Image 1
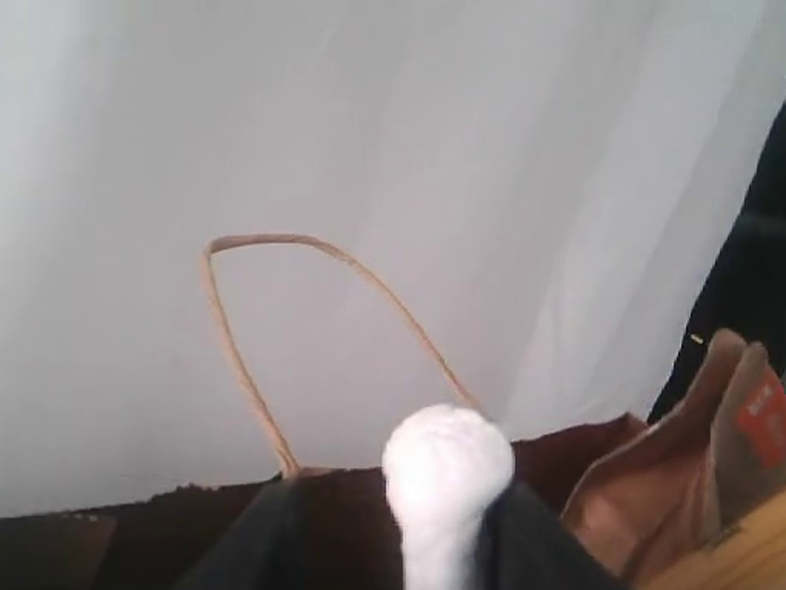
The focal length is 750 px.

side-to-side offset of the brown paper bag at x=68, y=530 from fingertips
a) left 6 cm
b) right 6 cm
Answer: a) left 6 cm
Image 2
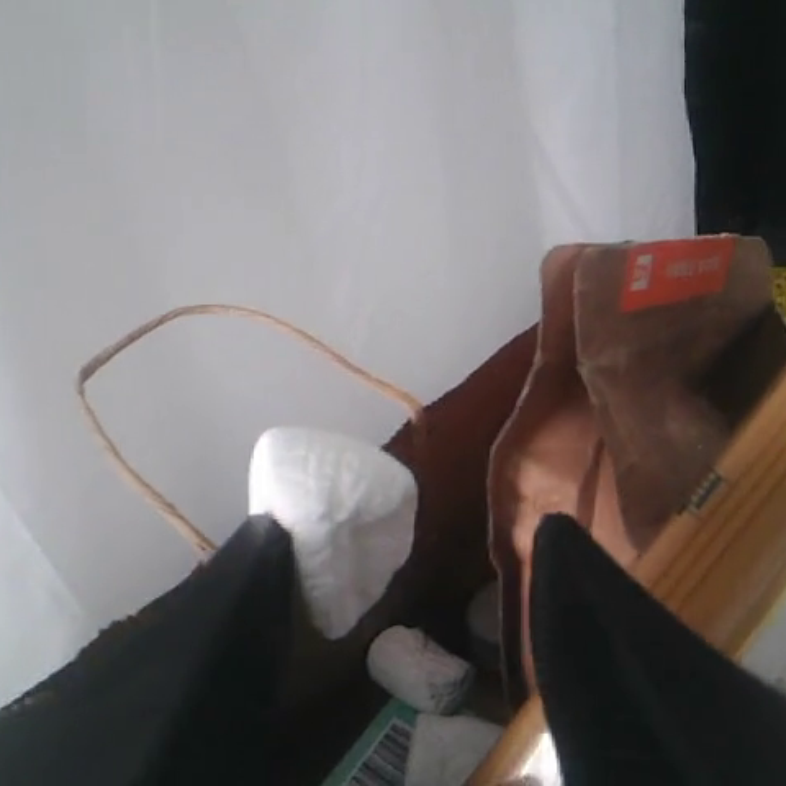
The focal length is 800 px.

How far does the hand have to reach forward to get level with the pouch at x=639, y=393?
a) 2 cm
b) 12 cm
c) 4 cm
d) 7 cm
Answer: d) 7 cm
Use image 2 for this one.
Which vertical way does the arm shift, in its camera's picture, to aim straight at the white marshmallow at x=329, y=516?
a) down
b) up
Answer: b) up
